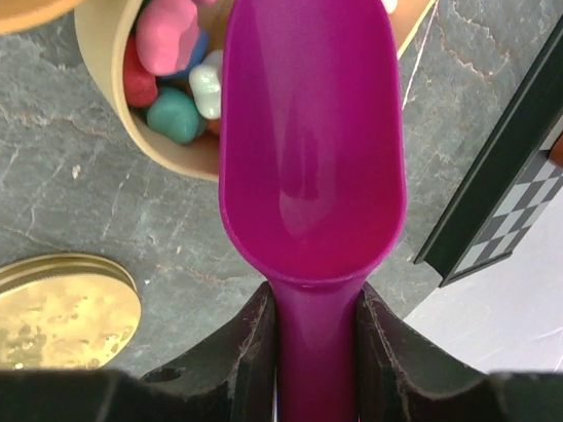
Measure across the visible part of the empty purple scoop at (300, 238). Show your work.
Actual span ≈ 5.0 cm
Opposite edges: (230, 238), (398, 238)
Span in the image = 398 − 230 = 168 px
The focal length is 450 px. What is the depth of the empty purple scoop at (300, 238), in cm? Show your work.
Distance = focal length × actual span ÷ span in the image = 450 × 5.0 ÷ 168 = 13.4 cm
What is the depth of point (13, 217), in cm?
16.6
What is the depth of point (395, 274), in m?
0.453
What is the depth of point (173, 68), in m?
0.132
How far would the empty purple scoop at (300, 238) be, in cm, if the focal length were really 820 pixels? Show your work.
Distance = focal length × actual span ÷ span in the image = 820 × 5.0 ÷ 168 = 24.4 cm
